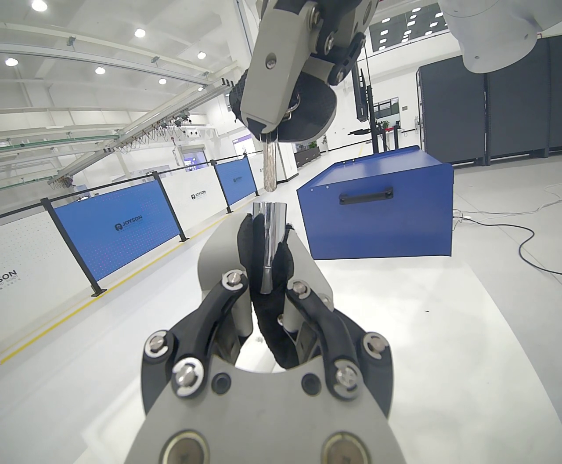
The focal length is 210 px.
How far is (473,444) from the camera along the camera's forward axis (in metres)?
0.191

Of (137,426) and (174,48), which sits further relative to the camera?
(174,48)

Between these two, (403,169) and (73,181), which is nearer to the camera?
(403,169)

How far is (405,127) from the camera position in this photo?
5.571 meters

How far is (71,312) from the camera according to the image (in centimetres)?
240.5

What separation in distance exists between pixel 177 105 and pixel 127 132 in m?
1.668

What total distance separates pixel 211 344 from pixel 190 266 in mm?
2660

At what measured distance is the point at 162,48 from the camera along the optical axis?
166.78 inches

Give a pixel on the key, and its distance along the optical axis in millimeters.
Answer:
(269, 169), 123 millimeters

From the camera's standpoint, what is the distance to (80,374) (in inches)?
51.96

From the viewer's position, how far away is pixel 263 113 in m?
0.103

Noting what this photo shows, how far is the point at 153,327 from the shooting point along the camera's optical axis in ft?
5.262

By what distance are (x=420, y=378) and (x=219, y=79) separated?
6450 millimetres

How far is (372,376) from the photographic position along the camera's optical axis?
0.063m

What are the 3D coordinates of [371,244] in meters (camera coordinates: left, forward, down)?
(-0.309, 0.629, 0.027)

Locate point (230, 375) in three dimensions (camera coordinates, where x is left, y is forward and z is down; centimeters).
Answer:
(1.1, 6.1, 4.1)

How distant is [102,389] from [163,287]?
110.2cm

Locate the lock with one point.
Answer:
(269,239)

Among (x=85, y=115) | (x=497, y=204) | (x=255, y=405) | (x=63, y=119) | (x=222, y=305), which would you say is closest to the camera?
(x=255, y=405)
